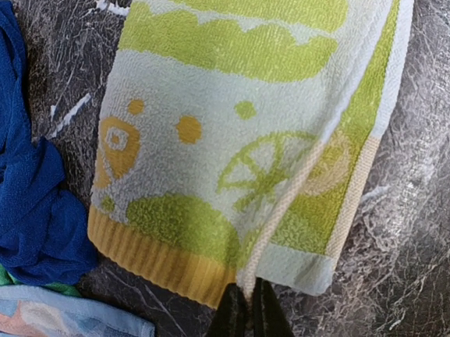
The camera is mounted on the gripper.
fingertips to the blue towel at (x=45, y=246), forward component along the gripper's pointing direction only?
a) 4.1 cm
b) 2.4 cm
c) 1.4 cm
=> a) 4.1 cm
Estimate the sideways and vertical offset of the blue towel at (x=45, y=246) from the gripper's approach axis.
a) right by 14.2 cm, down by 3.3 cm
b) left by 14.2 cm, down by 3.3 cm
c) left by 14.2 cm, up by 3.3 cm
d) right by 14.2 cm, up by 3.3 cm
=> b) left by 14.2 cm, down by 3.3 cm
